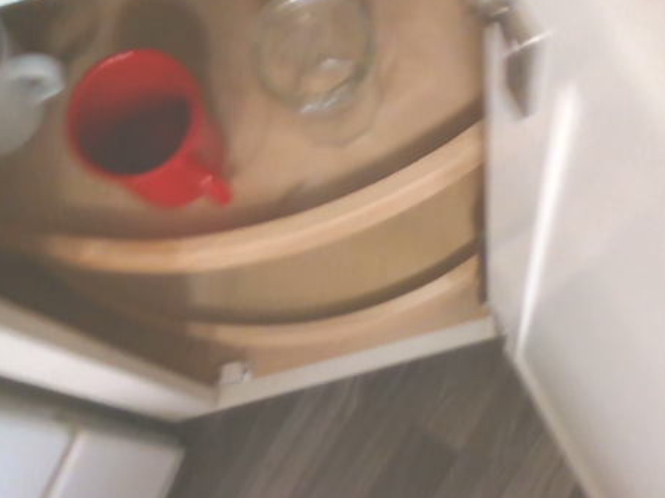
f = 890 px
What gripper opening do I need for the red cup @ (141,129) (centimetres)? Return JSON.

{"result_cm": 8.5}

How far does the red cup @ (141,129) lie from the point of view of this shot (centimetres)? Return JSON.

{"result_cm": 66.1}

